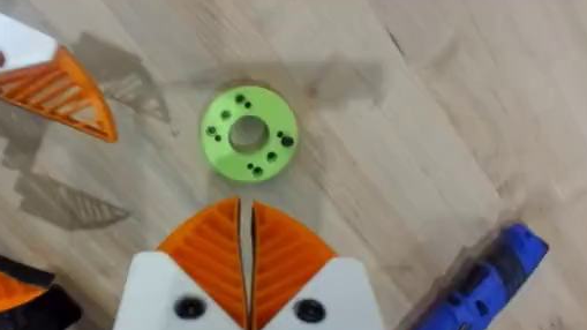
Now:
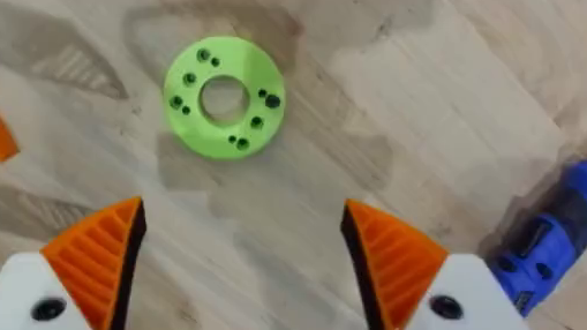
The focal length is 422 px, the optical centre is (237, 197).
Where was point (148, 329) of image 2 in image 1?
hidden
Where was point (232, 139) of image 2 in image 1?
[250, 166]
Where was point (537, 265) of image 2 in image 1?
[477, 302]
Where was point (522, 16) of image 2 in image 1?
[478, 109]
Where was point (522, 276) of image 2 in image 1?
[464, 309]
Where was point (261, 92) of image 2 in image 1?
[279, 133]
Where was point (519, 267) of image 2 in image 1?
[462, 302]
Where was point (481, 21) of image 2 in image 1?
[448, 107]
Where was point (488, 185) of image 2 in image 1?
[444, 234]
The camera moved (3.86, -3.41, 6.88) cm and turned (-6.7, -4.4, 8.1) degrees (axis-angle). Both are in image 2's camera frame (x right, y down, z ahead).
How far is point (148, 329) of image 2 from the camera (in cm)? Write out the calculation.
Same point in image 1: hidden, so can't triangulate
Depth by eye ~ 40.9 cm
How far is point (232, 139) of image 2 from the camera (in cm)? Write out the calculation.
Same point in image 1: (250, 166)
Lens distortion: small
Without the rotation = (250, 166) rotated by (6.7, 4.4, -8.1) degrees = (275, 112)
Parallax in x = 275 - 232 = 43 px
Pixels from centre = 275 - 237 = 38 px
Depth = (focal length * move right - pixels from centre * move ahead) / parallax = (422 * 3.86 - 38 * 6.88) / 43 = (1628.92 - 261.44) / 43 = 1367.48 / 43 = 31.8 cm
